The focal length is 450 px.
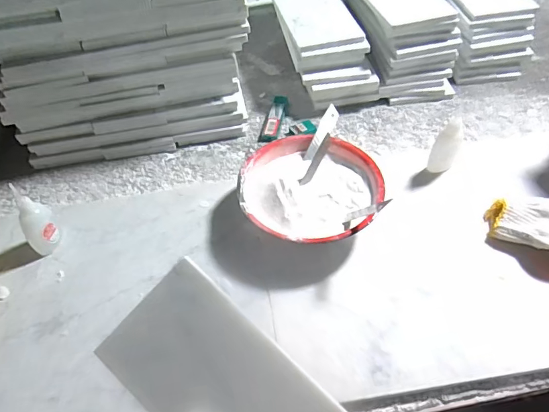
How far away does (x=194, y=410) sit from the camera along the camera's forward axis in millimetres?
330

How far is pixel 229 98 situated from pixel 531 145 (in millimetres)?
425

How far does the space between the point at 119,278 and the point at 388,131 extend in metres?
0.425

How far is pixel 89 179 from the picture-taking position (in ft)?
2.070

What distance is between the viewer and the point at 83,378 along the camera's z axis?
44.4cm

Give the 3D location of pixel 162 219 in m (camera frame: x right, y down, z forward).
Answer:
(-0.140, 0.017, 0.563)

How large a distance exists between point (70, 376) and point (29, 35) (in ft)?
1.257

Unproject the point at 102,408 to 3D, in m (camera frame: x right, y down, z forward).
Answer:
(-0.161, 0.190, 0.420)

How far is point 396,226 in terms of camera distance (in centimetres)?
54.1

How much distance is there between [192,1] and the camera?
0.532 meters

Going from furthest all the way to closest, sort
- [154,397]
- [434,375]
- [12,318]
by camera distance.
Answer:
1. [12,318]
2. [434,375]
3. [154,397]

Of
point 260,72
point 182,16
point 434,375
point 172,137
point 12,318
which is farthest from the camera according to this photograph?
point 260,72

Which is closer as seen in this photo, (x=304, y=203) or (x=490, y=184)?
(x=304, y=203)

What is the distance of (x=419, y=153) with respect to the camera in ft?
2.027

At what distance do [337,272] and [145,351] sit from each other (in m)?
0.230

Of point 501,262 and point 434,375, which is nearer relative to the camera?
point 434,375

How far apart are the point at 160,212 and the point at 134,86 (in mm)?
171

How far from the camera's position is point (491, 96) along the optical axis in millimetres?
703

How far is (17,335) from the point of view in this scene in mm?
467

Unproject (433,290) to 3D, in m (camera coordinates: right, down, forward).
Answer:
(0.172, 0.092, 0.485)

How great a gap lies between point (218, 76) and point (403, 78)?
0.282m

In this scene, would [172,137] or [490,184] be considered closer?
[490,184]

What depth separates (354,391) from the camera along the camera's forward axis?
0.419 meters
